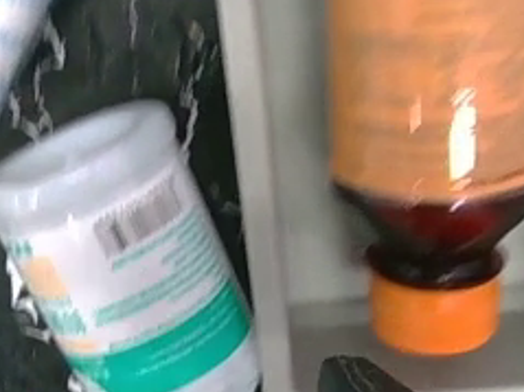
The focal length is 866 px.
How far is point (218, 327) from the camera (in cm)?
18.7
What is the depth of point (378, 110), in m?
0.159
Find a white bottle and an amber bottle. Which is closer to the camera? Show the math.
White bottle: pixel (141, 320), depth ≈ 18.0 cm
Amber bottle: pixel (444, 47), depth ≈ 14.9 cm
Depths: 14.9 < 18.0
Closer: amber bottle
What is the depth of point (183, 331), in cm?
18.3
